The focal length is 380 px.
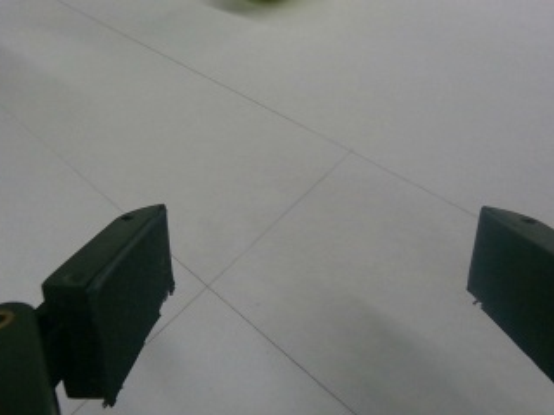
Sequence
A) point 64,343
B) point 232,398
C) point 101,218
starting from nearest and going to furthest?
1. point 64,343
2. point 232,398
3. point 101,218

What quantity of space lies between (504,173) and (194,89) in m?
0.168

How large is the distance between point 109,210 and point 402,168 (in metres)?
0.133

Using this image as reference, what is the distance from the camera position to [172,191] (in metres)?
0.171

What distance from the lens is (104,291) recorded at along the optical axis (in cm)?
6.8

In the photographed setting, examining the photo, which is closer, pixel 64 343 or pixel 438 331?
pixel 64 343

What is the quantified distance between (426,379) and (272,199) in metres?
0.090

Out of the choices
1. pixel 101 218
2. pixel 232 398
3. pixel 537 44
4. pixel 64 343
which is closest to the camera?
pixel 64 343

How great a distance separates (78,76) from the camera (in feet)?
0.759

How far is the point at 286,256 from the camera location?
0.148 metres

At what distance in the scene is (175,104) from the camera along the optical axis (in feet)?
0.691

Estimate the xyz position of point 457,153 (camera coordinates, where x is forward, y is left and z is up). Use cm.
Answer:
(17.9, -8.7, 2.6)

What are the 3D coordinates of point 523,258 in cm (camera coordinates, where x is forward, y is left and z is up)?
(6.8, -4.6, -0.9)

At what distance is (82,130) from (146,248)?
0.145 m

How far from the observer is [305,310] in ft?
0.439

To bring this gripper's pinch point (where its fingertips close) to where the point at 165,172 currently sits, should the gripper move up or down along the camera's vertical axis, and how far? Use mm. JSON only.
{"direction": "up", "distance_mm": 23}

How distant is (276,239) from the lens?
0.153 m

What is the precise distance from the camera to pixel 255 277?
0.468ft

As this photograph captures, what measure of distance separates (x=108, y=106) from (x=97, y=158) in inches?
1.63

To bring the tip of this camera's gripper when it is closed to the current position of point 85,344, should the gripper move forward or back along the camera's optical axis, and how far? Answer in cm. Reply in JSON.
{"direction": "back", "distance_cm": 4.5}

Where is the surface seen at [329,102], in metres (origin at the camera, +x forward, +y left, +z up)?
(0.206, -0.029, 0.057)

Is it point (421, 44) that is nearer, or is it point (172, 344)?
point (172, 344)

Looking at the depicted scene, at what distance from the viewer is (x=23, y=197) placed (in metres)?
0.172

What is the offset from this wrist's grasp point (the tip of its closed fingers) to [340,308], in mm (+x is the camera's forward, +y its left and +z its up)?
(21, -11, -30)

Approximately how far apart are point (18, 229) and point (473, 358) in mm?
183

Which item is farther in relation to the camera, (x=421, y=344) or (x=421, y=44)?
(x=421, y=44)

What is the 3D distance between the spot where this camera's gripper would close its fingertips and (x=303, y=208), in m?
0.050
